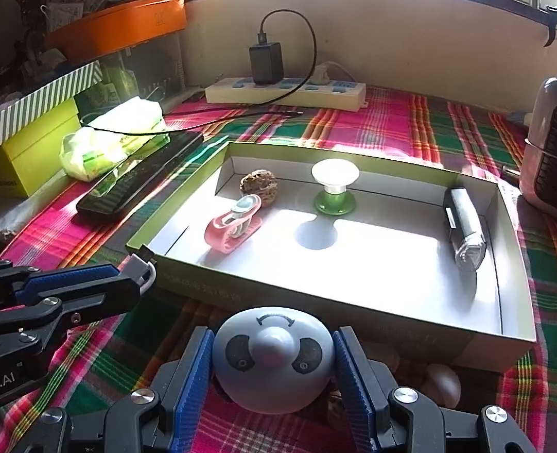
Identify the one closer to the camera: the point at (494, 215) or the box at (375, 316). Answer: The box at (375, 316)
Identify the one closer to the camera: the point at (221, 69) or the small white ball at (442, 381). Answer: The small white ball at (442, 381)
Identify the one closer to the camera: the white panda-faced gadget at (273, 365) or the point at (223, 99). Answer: The white panda-faced gadget at (273, 365)
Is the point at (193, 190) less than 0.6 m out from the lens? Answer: Yes
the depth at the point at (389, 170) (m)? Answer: 0.243 m
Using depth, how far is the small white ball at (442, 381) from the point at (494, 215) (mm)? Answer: 155 mm
